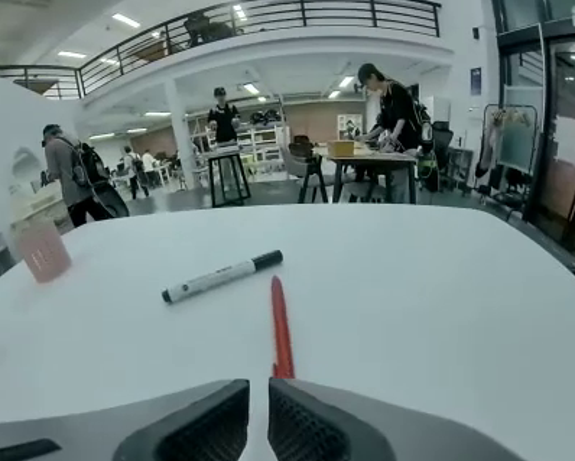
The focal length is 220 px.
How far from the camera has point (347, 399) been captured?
74 mm

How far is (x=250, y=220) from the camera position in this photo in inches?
16.58

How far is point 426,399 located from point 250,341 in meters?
0.140

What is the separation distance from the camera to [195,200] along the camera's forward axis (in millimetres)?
3704

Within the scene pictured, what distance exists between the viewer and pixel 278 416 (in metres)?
0.077

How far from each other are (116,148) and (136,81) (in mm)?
1700

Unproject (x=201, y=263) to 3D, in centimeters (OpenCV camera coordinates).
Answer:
(-11.7, 4.3, 28.0)

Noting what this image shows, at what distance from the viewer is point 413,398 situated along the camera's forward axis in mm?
111

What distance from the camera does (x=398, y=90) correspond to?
1654 mm

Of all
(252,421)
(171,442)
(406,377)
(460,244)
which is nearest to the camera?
(171,442)

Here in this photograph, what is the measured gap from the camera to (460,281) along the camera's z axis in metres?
0.222

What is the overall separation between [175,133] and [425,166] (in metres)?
4.296

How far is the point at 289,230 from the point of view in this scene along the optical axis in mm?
366

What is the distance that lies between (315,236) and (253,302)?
0.167m

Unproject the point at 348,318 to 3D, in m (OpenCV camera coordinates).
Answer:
(0.056, 0.077, 0.183)

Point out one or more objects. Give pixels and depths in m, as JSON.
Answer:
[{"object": "marker", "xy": [223, 276], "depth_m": 0.227}]

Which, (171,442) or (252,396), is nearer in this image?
(171,442)

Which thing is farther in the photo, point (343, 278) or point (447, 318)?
point (343, 278)
